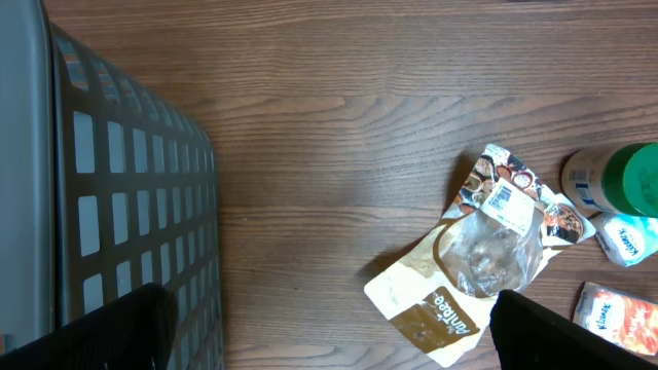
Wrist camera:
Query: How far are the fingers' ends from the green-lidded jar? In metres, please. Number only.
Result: 0.322
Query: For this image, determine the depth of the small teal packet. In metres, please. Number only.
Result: 0.336
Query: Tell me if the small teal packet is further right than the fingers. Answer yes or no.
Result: yes
